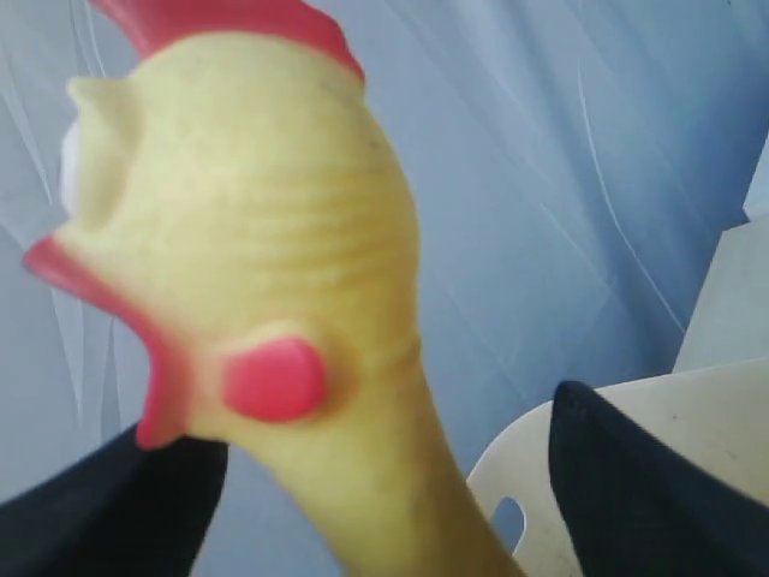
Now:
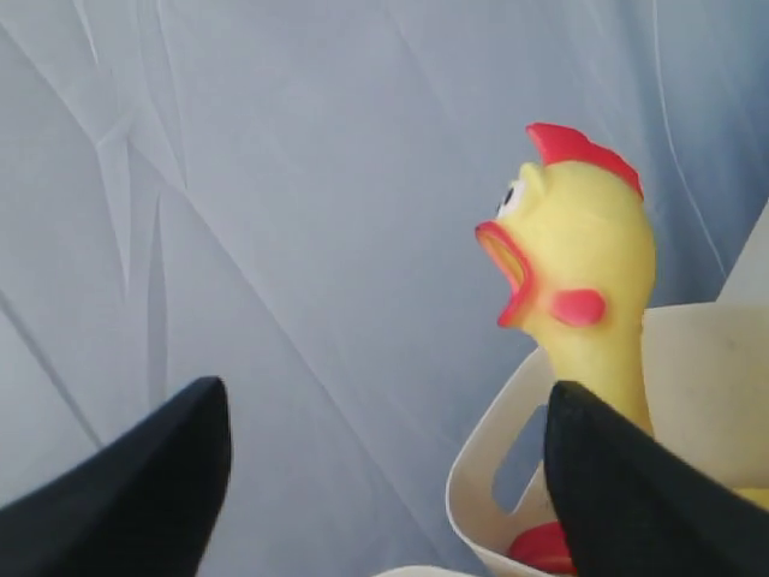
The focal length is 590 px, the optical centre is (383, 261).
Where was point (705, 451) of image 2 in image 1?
hidden
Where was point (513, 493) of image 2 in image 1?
out of view
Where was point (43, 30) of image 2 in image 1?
out of view
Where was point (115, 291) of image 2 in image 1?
[68, 419]
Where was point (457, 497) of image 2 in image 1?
out of view
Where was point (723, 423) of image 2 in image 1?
hidden
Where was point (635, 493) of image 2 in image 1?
on the gripper
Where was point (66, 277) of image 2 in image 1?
[17, 409]
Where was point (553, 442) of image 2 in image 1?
on the gripper
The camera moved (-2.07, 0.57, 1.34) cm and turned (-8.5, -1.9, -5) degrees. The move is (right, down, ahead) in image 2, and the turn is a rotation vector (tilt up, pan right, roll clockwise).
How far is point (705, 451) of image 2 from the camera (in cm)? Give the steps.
Match in image 1: hidden, so can't triangulate
Depth ≈ 36.8 cm
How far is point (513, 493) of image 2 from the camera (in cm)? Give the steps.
Match in image 1: out of view, so can't triangulate
Depth ≈ 37.4 cm
